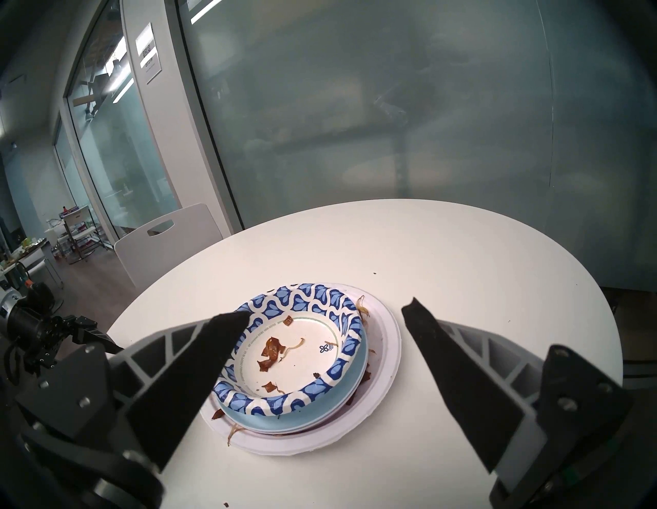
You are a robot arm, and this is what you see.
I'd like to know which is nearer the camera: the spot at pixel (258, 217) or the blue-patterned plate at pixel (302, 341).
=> The blue-patterned plate at pixel (302, 341).
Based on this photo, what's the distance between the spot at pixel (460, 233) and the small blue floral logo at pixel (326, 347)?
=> 38.3 centimeters.
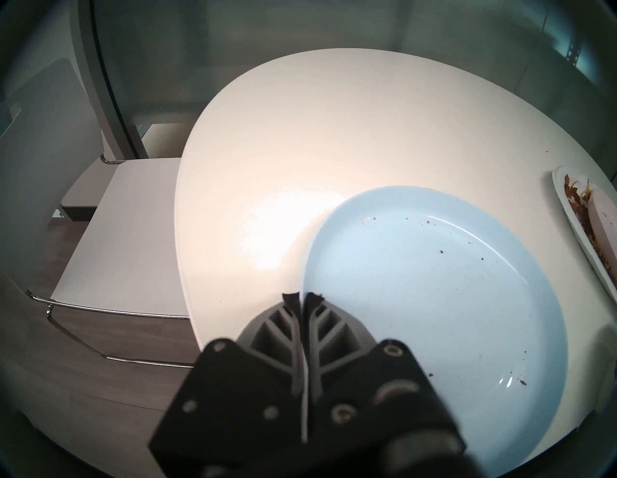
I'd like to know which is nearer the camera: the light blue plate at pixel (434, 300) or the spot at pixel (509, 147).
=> The light blue plate at pixel (434, 300).
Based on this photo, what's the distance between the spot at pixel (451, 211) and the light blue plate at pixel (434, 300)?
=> 8.0 centimeters.
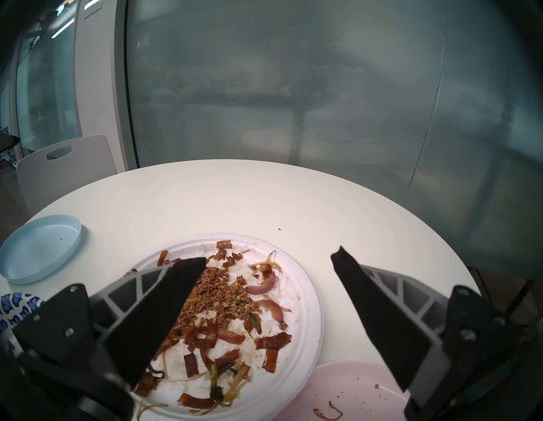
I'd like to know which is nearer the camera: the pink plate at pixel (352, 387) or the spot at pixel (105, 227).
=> The pink plate at pixel (352, 387).
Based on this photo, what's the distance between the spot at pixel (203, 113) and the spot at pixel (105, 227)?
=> 69.9 centimeters.
